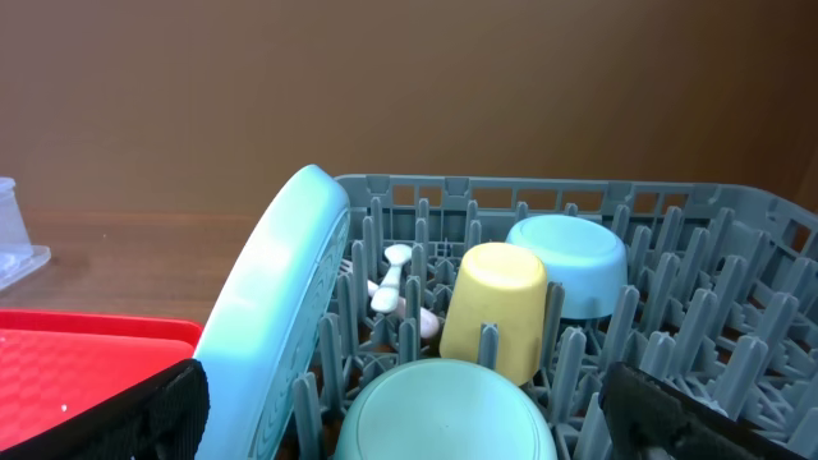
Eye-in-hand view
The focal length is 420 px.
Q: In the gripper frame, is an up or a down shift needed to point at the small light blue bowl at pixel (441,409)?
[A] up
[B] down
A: [B]
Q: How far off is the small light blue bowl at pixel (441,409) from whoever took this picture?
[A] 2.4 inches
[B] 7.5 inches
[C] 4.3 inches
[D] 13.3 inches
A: [B]
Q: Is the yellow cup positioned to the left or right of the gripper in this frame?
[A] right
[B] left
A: [A]
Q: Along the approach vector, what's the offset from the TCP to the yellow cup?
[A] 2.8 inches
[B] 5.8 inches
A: [B]
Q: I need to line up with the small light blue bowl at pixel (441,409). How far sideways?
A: 0.7 inches to the right
